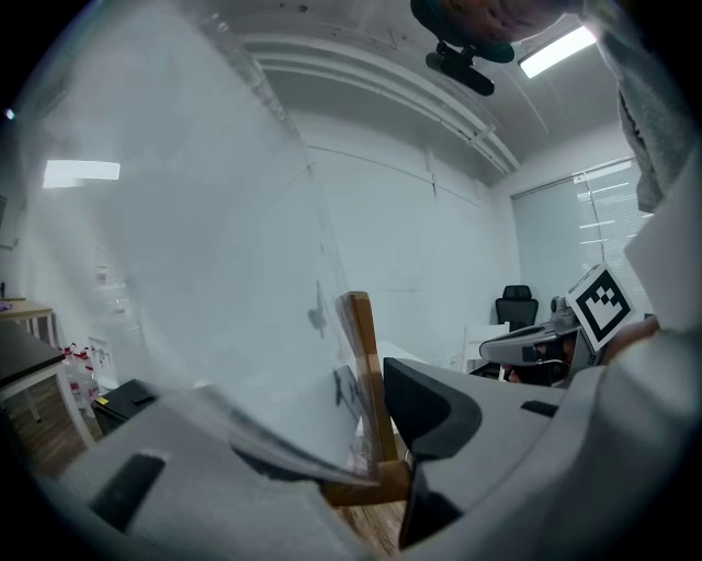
### does the camera sit more than 10 ft from the spot at 494,305
True or false?
False.

### nearer the camera? the spot at 357,133 or the spot at 450,207
The spot at 357,133.

### Checking: how far is the spot at 448,229 from my camera right now?
About 5.0 ft.

### How much distance lies between the spot at 494,305 and the spot at 448,229, point to point?
About 4.3 ft.

### how far is the spot at 357,133 from the spot at 450,207 in real life
About 4.0 ft.

### distance camera the spot at 443,285
About 4.7 ft.

